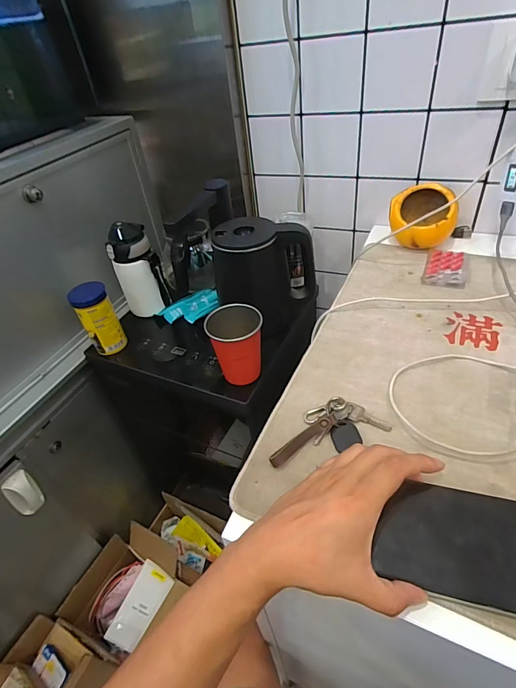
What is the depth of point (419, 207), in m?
0.564
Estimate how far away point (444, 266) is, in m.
0.556
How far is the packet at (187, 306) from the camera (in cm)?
71.3
